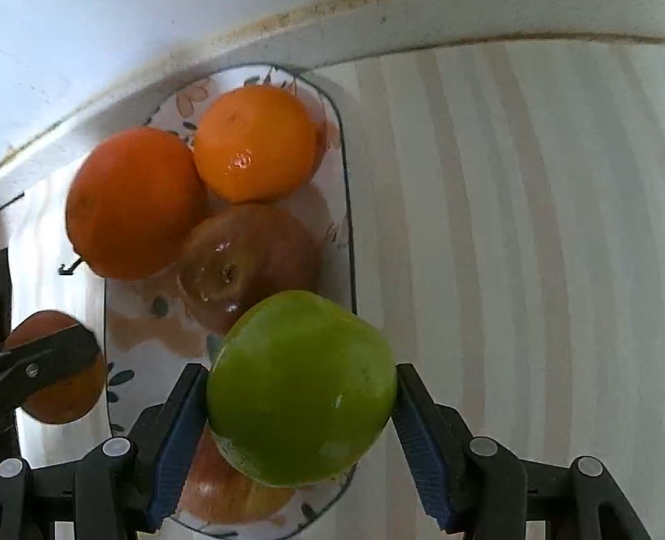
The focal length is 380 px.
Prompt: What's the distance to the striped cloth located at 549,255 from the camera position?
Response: 17.3 cm

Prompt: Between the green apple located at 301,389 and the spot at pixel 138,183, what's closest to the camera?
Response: The green apple located at 301,389

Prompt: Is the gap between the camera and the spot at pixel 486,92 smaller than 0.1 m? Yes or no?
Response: No

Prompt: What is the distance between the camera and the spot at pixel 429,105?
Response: 20.1 cm

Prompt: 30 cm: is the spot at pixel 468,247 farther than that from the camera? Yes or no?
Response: No

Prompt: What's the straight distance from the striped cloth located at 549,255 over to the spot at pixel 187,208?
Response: 18.4 cm

